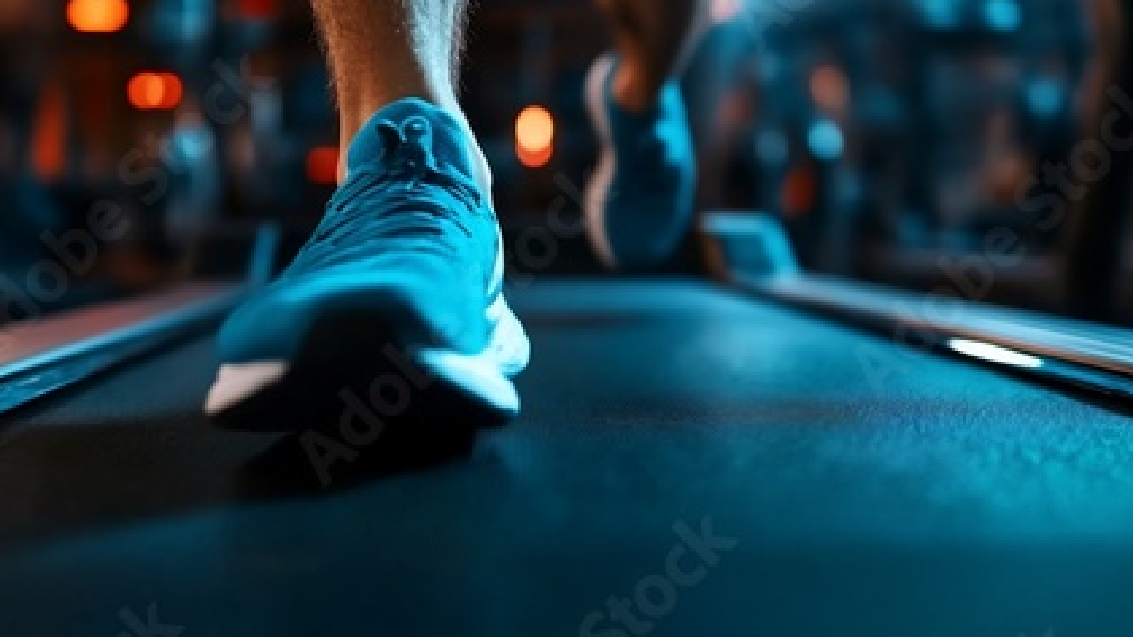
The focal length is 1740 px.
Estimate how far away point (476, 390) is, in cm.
64.7
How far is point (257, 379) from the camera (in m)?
0.631
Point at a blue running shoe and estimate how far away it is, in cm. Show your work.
Position in the image: (384, 298)
Edges: (298, 427), (470, 157)
Span in the image = √((470 - 298)² + (427 - 157)²) = 320 px
Real span ≈ 12.0 cm
Distance = focal length × real span / span in the image = 1740 × 12.0 / 320 = 65.2 cm
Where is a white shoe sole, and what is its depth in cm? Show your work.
Position in the image: (373, 379)
Edges: (209, 392), (524, 365)
Span in the image = √((524 - 209)² + (392 - 365)²) = 316 px
Real span ≈ 11.5 cm
Distance = focal length × real span / span in the image = 1740 × 11.5 / 316 = 63.3 cm
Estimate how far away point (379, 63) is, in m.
0.764
